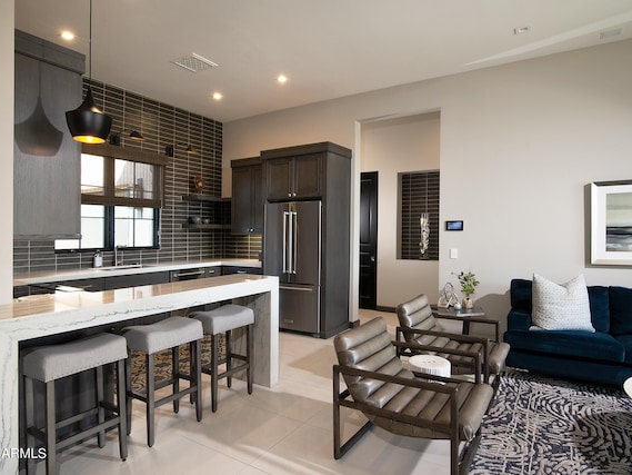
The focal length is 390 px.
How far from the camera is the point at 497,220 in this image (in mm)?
4663

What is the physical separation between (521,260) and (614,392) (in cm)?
156

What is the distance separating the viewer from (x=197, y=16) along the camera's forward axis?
144 inches

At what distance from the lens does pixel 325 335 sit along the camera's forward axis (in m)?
5.22

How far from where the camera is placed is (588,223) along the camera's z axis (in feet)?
13.7

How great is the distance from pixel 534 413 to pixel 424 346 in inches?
41.6

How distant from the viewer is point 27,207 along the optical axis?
8.29 ft

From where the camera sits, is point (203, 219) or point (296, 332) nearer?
point (296, 332)

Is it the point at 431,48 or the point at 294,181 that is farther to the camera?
the point at 294,181

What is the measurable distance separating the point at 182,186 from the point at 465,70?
452 centimetres

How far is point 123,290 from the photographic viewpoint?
2852mm

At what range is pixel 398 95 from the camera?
5345 millimetres

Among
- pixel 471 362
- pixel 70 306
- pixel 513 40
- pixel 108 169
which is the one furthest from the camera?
pixel 108 169

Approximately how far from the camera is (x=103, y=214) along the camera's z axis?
5315 millimetres

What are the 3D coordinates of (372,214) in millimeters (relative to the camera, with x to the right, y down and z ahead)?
(1030, -424, 7065)

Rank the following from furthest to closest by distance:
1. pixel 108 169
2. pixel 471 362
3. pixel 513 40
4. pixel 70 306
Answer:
pixel 108 169
pixel 513 40
pixel 471 362
pixel 70 306

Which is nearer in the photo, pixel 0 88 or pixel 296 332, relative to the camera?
pixel 0 88

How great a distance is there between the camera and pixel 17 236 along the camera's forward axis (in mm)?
2503

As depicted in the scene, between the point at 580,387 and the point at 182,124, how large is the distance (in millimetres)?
6353

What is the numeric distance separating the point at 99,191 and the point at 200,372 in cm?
322

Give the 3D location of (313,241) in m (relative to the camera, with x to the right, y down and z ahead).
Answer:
(-0.03, 0.06, 5.26)

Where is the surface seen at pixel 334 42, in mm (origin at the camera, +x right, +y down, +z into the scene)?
(202, -2070, 4146)

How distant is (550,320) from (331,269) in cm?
262
